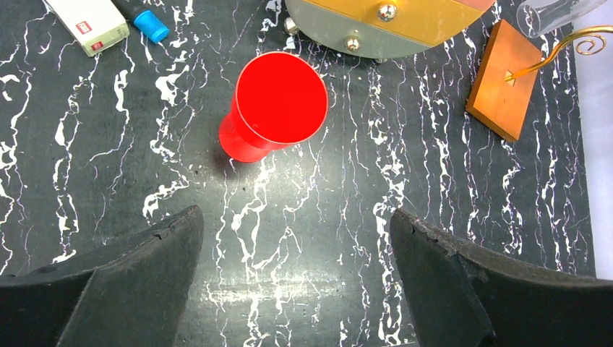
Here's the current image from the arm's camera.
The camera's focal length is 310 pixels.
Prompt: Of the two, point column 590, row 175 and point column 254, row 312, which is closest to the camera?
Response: Point column 254, row 312

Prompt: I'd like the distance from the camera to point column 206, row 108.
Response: About 16.2 in

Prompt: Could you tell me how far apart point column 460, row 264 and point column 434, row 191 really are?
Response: About 18.8 in

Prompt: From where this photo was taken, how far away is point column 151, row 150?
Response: About 15.1 in

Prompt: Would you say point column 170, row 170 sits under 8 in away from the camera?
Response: No

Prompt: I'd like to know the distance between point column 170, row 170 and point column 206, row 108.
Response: About 3.7 in

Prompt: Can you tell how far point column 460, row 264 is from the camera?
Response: About 3.3 in

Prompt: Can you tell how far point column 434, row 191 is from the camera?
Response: About 20.7 in

